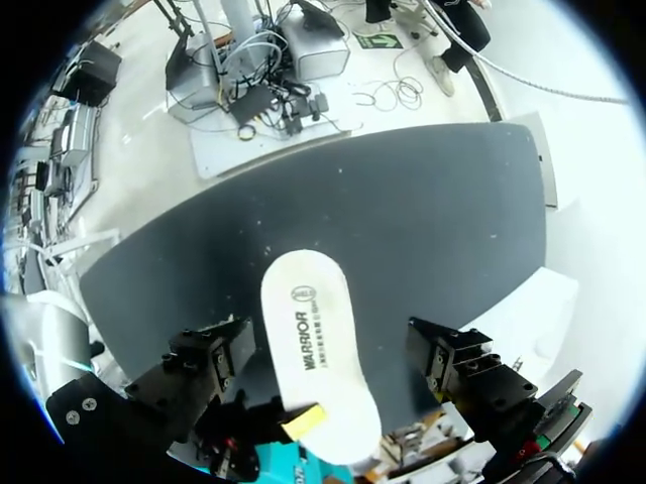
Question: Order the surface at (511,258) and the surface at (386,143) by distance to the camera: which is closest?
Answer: the surface at (386,143)

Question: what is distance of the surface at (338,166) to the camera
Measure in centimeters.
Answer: 26.1 cm

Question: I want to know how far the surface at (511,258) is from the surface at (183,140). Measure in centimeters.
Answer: 134.5 cm

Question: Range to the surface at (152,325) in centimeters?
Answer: 27.7 cm

